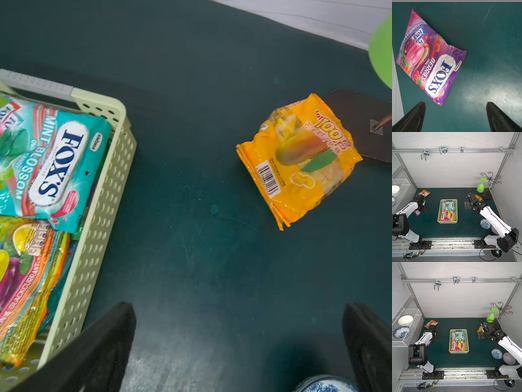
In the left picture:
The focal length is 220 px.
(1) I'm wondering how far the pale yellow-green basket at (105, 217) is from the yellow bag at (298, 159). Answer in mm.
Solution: 275 mm
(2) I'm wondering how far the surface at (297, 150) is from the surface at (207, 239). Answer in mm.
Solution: 186 mm
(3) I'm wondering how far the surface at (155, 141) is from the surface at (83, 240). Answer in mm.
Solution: 178 mm
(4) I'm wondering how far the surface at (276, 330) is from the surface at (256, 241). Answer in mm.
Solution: 120 mm
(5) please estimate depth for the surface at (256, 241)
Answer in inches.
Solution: 13.0 in
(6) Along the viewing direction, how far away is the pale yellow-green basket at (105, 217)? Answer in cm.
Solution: 29.8 cm
